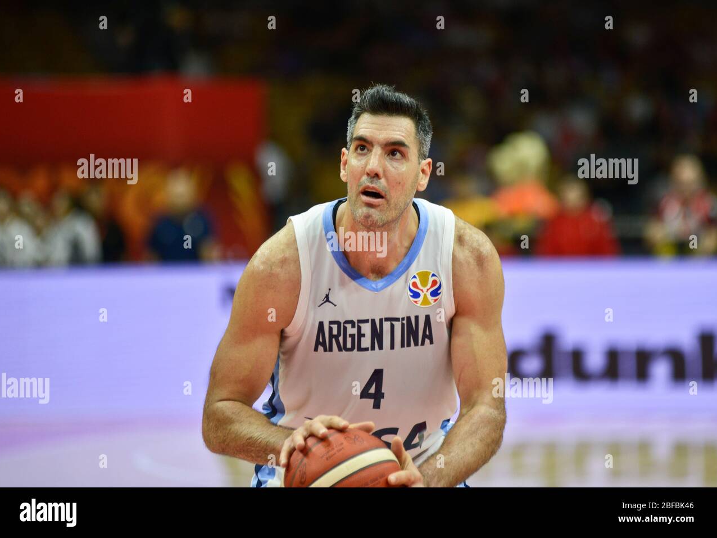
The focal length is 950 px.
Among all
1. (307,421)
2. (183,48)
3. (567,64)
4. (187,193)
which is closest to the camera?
(307,421)

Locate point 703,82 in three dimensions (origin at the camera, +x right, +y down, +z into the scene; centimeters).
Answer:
(573, -309, 1589)

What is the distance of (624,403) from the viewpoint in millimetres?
8051

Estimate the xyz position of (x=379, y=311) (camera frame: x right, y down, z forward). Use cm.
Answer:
(8, 17, 387)

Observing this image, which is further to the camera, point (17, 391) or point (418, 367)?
point (17, 391)

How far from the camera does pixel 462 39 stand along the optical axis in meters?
16.4

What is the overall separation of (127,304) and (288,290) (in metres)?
4.75

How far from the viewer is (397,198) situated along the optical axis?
376cm

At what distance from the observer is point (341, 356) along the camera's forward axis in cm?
386

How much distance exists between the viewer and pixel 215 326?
8.21 m

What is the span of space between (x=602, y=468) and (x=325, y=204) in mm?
3518

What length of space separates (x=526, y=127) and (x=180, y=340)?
873 centimetres

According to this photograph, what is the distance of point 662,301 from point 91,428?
16.2 feet

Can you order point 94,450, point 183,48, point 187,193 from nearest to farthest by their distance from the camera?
point 94,450 → point 187,193 → point 183,48

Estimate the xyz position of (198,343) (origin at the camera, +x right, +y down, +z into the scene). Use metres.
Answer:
(-1.37, 0.64, 8.15)

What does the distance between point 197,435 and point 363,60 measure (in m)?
9.75

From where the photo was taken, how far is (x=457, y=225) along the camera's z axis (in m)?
4.05

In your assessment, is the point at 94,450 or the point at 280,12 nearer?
the point at 94,450

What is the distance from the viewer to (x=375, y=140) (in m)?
3.77

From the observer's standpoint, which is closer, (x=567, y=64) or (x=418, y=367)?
(x=418, y=367)

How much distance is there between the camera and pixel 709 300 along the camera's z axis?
817 cm

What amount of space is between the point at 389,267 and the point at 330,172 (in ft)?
37.9

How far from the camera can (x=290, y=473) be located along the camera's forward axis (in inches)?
133
